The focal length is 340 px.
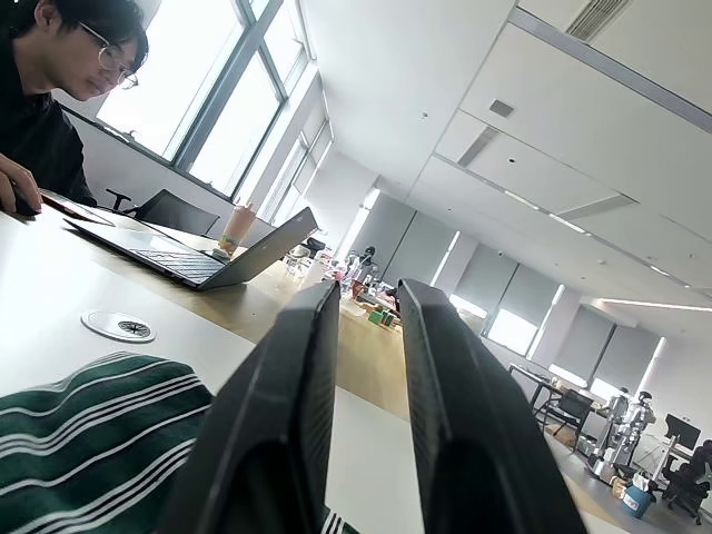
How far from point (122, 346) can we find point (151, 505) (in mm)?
185

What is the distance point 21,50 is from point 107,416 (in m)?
0.888

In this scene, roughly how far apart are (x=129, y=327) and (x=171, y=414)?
0.180 m

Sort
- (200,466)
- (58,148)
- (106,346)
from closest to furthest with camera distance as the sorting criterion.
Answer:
1. (200,466)
2. (106,346)
3. (58,148)

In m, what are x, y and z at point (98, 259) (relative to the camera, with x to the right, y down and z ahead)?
(-0.370, -0.031, 0.477)

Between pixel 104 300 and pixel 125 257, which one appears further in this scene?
pixel 125 257

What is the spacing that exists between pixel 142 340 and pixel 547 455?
13.92 inches

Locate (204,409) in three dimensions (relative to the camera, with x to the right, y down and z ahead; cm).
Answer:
(-9.6, 7.9, 20.8)

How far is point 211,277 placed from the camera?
0.582 m

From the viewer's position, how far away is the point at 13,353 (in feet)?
0.706

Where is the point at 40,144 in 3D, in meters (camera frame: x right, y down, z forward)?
(-0.739, -0.317, 0.770)

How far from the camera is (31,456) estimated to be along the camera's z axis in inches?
5.79

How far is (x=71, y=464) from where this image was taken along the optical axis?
0.153 metres

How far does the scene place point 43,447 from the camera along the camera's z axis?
153 mm

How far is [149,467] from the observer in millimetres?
166

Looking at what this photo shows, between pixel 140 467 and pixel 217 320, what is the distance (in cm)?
32.6

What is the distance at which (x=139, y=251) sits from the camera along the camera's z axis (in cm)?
58.2

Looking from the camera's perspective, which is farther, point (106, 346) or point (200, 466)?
point (106, 346)

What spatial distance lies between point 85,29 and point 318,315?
923mm

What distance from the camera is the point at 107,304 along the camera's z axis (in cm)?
34.9

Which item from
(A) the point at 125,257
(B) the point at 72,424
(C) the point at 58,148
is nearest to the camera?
(B) the point at 72,424

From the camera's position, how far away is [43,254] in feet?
1.270

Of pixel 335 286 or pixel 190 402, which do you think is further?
pixel 190 402
